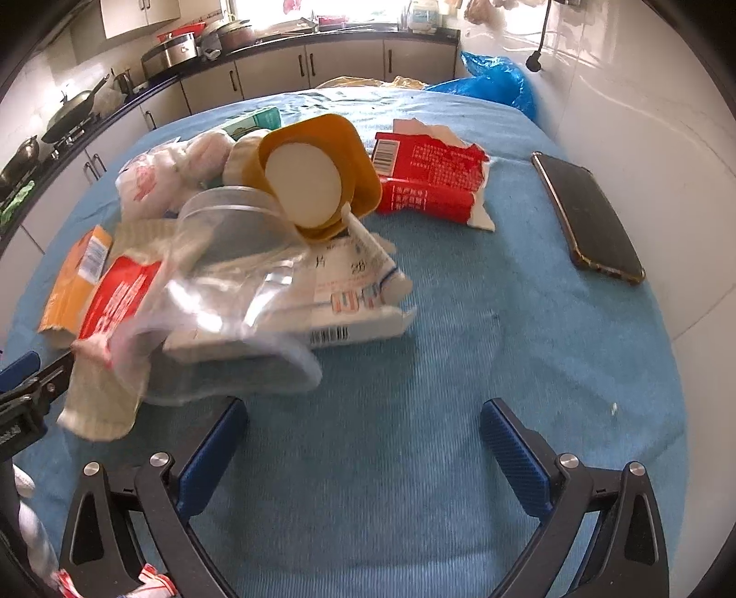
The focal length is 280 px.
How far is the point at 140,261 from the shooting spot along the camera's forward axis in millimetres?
114

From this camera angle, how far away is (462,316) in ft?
0.442

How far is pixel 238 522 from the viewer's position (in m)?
0.087

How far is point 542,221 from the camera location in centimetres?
17.3

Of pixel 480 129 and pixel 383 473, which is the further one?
pixel 480 129

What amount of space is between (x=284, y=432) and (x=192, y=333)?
61mm

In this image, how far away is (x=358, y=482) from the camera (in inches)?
3.86

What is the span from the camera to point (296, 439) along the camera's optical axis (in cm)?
10.7

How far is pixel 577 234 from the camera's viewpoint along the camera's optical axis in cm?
15.8

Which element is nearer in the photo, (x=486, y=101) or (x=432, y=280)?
(x=432, y=280)

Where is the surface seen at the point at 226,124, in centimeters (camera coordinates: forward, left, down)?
(15.8, 10.3, -14.6)

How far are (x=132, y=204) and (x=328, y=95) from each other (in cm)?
32.9

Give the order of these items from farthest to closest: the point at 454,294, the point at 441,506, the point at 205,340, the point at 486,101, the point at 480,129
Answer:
the point at 486,101 → the point at 480,129 → the point at 454,294 → the point at 205,340 → the point at 441,506

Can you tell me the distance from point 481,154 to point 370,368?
0.157m

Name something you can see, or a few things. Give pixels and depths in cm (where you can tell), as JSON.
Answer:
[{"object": "flat white box", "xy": [350, 295], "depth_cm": 12.6}, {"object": "yellow cup", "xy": [322, 175], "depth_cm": 14.6}, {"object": "blue plastic bag", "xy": [497, 83]}, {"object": "clear plastic container", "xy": [230, 258]}, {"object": "black phone", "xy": [589, 216], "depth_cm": 16.8}, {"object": "torn red package", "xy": [428, 180]}]

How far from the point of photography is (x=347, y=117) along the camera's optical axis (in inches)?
10.38

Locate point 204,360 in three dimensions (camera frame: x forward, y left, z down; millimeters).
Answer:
(120, 76, 20)

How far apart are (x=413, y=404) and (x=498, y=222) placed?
0.136m
